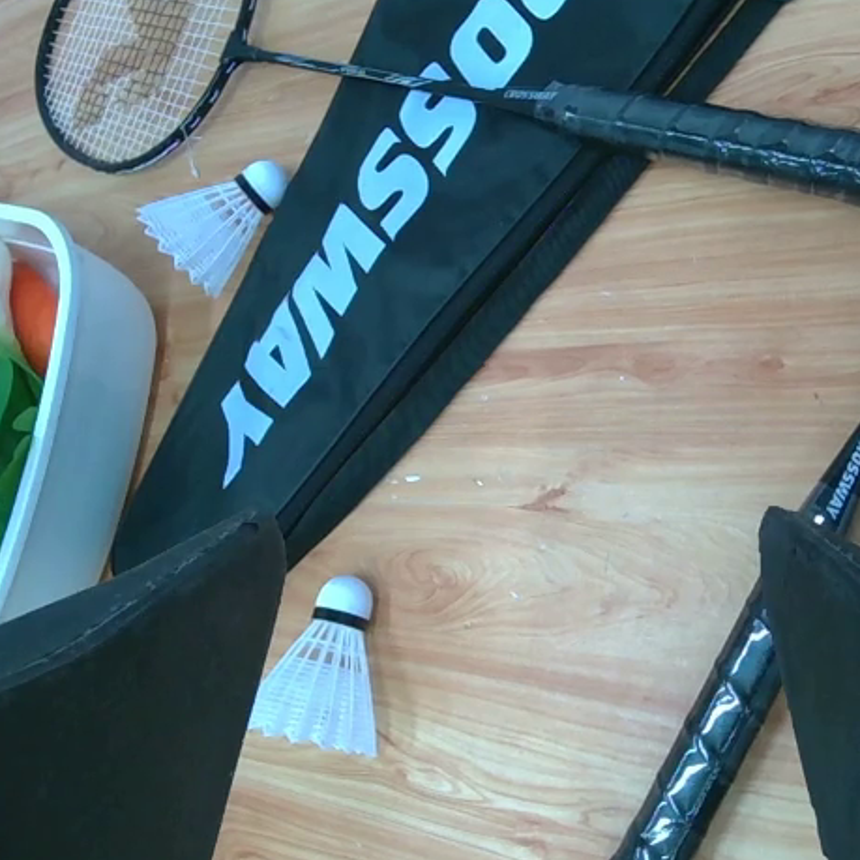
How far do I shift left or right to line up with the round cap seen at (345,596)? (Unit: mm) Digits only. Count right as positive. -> -76
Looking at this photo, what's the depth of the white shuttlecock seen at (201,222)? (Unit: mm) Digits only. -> 437
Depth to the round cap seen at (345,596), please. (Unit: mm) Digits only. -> 373
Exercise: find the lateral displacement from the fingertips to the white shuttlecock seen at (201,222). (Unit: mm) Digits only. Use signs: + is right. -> -170
